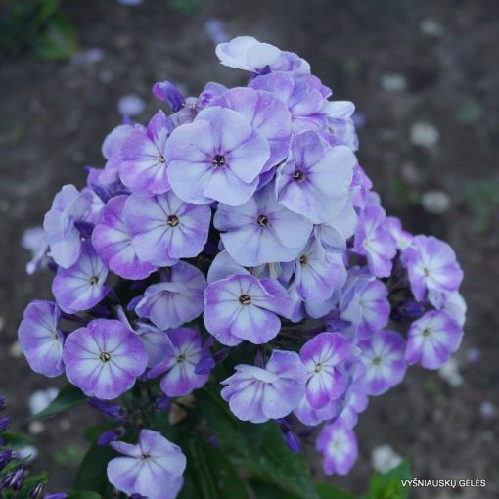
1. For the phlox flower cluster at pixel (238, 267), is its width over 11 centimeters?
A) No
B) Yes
B) Yes
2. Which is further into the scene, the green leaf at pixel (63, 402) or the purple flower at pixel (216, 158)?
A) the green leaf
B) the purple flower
A) the green leaf
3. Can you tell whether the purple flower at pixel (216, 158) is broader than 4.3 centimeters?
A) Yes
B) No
B) No
